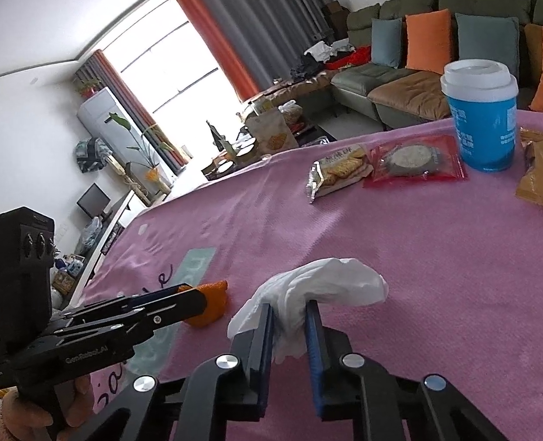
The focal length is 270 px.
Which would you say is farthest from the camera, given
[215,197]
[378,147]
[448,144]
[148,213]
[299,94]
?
[299,94]

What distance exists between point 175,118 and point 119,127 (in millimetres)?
914

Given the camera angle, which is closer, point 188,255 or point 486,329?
point 486,329

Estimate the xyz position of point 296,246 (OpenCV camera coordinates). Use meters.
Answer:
(0.018, 0.019, 0.195)

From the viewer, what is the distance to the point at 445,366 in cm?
8.6

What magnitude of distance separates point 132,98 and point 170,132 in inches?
33.36

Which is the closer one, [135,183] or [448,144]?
[448,144]

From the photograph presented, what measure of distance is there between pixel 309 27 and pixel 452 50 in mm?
2596

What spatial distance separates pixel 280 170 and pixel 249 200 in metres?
0.050

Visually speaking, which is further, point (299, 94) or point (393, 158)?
point (299, 94)

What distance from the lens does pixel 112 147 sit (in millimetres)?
3064

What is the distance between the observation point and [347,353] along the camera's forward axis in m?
0.078

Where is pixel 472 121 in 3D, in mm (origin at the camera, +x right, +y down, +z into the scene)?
(134, -71, 135)

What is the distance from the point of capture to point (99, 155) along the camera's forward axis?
2872 mm

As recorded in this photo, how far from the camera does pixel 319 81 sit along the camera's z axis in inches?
80.51

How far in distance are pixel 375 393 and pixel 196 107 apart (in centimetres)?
415.8

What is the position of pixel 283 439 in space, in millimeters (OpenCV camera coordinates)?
(4, 104, 97)

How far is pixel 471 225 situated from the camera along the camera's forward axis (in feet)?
0.425

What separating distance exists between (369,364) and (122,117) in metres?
3.901

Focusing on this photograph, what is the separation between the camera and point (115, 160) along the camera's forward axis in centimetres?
303.4

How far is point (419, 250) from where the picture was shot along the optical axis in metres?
0.139

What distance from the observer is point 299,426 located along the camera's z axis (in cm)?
9.9

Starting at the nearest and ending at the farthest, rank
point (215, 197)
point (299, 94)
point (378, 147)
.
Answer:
point (378, 147) → point (215, 197) → point (299, 94)
